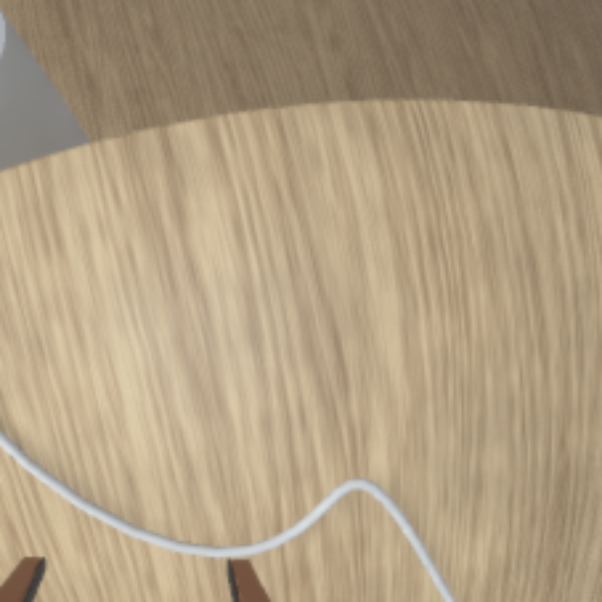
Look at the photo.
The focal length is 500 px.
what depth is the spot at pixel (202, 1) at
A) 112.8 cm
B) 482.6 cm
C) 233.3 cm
A
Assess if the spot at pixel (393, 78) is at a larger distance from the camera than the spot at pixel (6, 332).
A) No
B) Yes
B
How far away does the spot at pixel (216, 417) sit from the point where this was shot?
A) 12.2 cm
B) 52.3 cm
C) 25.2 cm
C
